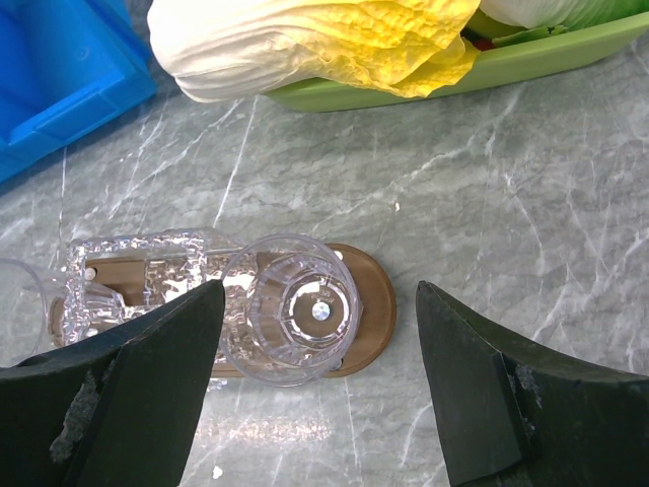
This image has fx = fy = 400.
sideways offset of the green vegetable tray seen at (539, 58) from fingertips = Right 0.15m
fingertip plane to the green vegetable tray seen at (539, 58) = 0.19m
